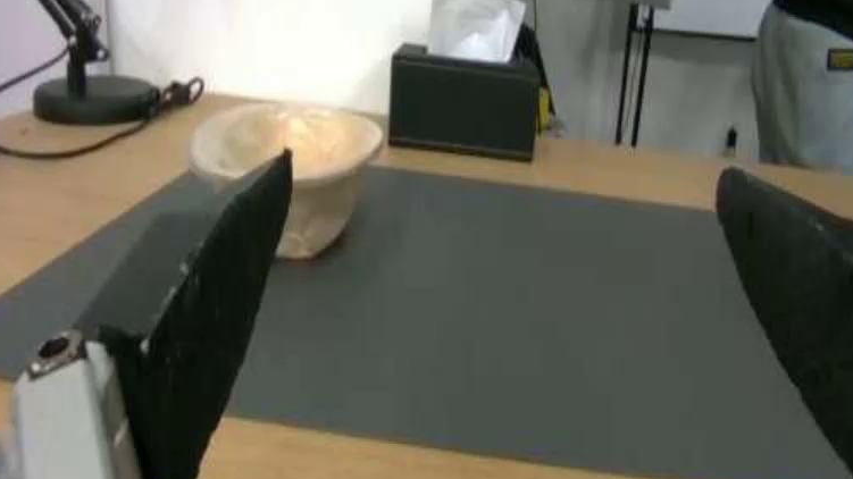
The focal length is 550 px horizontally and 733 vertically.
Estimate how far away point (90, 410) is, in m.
0.07
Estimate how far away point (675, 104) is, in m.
2.77
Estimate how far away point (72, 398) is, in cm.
6.9
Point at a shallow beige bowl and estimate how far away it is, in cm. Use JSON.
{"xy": [331, 141], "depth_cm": 54.5}
